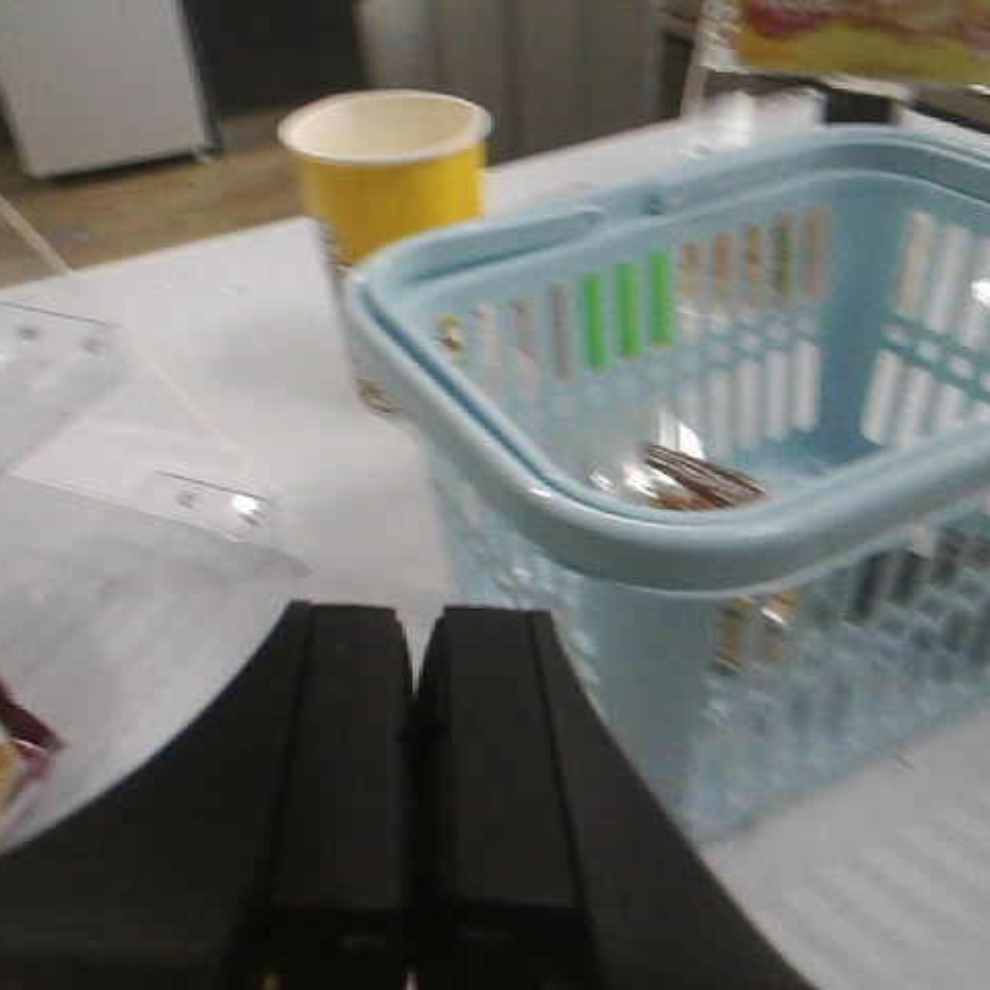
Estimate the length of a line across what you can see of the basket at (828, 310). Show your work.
Actual size ≈ 26.7 cm
Edges: (675, 169), (917, 729)
Apparent size = √((917 − 675)² + (729 − 169)²) = 610 px
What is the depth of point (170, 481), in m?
0.634
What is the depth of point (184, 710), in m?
0.479
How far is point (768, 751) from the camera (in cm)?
37.9
